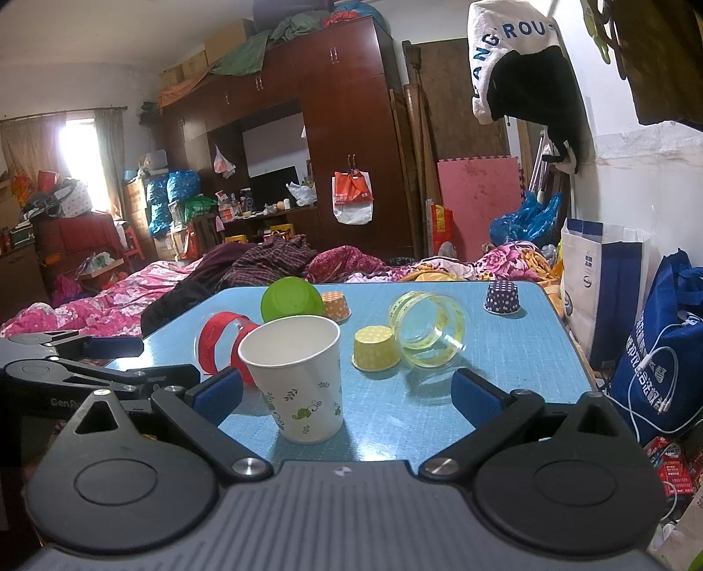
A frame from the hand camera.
1. Please tell me the depth of pixel (292, 213) as seen from the camera. (Unit: meters)
3.06
2. Could you estimate how far pixel (302, 392) is from the camera (meters)?
0.20
3. Find a yellow cupcake liner. Give the pixel, then the depth in meters.
(378, 347), 0.30 m
